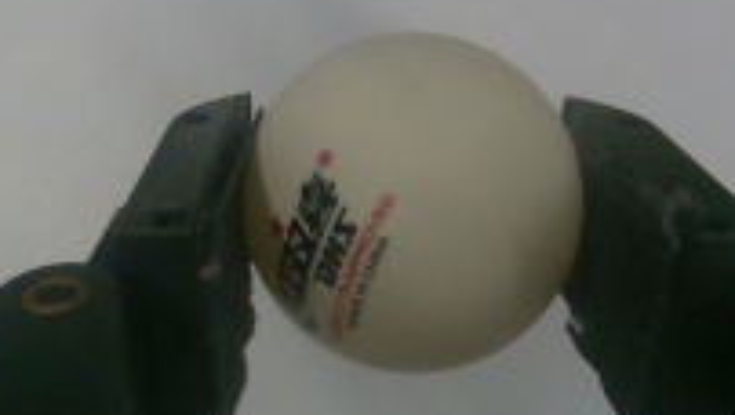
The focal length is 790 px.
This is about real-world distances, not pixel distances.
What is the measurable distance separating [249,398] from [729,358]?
0.18 meters

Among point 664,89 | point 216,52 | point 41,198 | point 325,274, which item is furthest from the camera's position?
point 664,89

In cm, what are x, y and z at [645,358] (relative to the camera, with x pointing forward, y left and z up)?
(8.0, -2.7, -1.4)

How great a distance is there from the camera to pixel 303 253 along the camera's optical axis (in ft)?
0.28

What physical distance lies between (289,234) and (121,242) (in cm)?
1.8

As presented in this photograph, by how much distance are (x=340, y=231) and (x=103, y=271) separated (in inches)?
0.92

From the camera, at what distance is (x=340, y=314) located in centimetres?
8.4

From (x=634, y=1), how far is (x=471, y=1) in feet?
0.22

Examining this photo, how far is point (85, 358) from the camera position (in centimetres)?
6.3

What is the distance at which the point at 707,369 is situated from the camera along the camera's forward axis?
78 mm

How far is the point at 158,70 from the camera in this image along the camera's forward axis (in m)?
0.26

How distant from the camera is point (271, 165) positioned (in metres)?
0.09

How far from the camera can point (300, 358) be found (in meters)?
0.25

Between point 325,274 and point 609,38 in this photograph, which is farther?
point 609,38

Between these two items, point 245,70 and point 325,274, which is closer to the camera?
point 325,274

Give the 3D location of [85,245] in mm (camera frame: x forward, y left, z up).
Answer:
(244, 88, -12)

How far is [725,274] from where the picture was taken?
7.4 centimetres

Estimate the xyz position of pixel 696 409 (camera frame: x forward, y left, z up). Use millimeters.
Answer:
(80, -31, -19)

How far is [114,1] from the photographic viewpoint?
0.27 metres

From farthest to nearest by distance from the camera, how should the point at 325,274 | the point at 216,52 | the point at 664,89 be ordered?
the point at 664,89 > the point at 216,52 > the point at 325,274

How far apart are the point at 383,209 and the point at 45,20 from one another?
8.67 inches

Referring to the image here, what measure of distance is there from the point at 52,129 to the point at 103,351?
20.7 centimetres

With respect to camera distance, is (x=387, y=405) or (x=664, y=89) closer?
(x=387, y=405)
